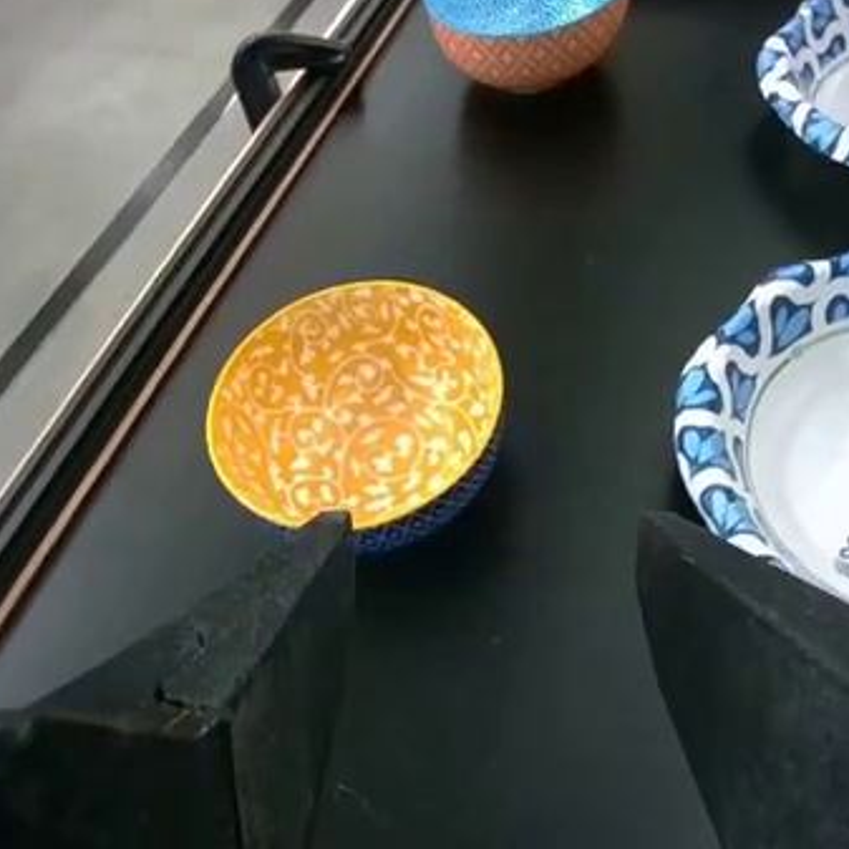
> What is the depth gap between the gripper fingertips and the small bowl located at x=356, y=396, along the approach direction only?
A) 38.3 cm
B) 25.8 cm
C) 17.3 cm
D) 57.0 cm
B
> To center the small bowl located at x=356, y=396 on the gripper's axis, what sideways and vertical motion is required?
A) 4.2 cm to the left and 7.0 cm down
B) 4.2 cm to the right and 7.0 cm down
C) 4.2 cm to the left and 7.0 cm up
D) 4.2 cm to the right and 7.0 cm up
A
